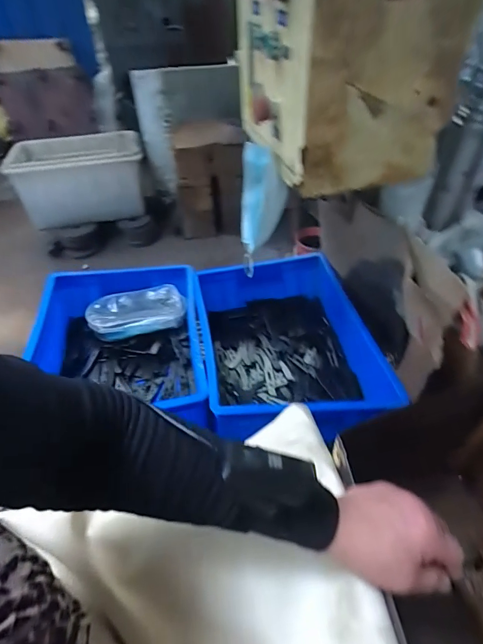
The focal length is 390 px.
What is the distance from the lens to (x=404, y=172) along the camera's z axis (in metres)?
0.498

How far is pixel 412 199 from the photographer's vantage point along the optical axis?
0.608 metres

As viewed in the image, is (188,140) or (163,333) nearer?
(163,333)

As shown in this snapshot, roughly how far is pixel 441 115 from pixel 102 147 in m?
1.925

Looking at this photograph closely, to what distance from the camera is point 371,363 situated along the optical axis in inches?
29.85

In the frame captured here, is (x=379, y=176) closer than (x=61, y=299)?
Yes

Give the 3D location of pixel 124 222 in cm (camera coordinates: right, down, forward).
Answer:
(-67.1, -57.4, 222.5)

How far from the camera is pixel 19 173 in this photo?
6.573 feet

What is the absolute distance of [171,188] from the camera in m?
2.389

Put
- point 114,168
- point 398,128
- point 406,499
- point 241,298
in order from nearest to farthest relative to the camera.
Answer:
point 406,499, point 398,128, point 241,298, point 114,168

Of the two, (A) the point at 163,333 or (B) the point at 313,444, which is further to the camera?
(A) the point at 163,333

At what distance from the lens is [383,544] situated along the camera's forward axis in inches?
12.94

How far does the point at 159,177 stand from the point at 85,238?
1.887 ft

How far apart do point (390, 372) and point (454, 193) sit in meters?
0.320

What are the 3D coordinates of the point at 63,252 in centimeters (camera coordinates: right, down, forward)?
(-103.4, -40.6, 227.7)

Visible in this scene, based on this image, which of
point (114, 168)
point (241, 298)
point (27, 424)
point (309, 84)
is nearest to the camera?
point (27, 424)

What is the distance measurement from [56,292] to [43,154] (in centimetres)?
161.4

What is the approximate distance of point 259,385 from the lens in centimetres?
75.0

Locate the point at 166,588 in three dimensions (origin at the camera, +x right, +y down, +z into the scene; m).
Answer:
(-0.068, 0.243, 0.361)

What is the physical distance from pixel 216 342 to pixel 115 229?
165.9cm

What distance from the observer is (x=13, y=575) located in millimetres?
188

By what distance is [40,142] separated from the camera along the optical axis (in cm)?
211.5

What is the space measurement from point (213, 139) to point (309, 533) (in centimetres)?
210.0
